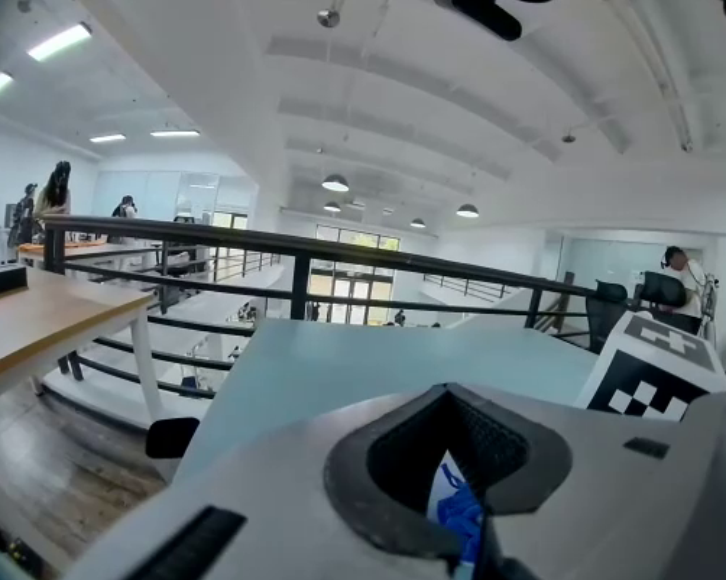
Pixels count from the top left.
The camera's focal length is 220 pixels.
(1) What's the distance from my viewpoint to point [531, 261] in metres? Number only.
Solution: 3.90
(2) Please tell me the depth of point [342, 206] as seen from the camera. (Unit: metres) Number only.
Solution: 6.33
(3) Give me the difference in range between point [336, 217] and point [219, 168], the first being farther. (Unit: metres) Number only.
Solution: 2.19
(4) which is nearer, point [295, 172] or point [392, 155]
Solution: point [392, 155]
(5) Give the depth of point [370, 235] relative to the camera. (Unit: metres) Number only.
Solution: 6.53
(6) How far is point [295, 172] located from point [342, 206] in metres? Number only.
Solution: 1.67
